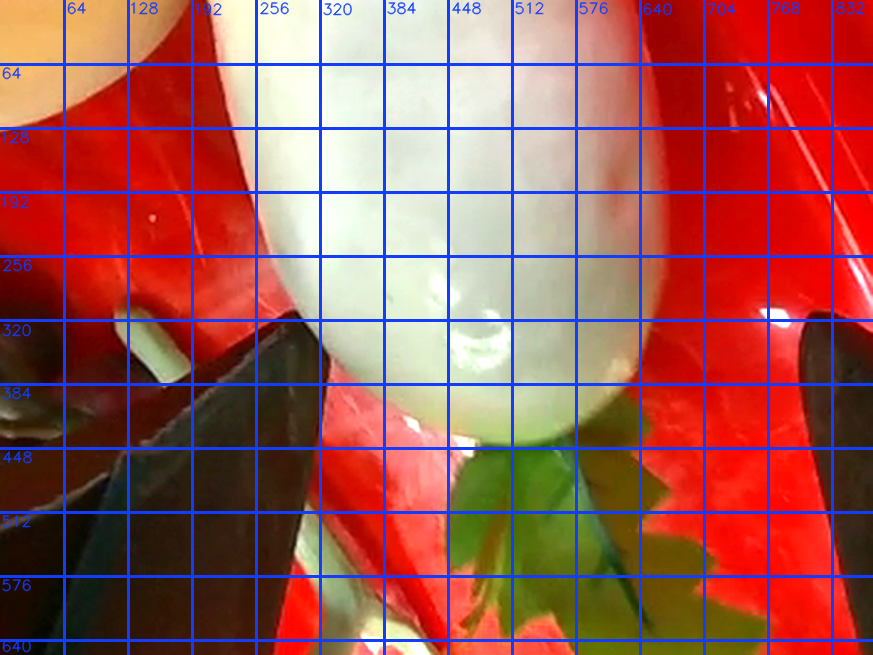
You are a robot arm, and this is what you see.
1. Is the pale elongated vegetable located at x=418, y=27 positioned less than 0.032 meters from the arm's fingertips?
Nope.
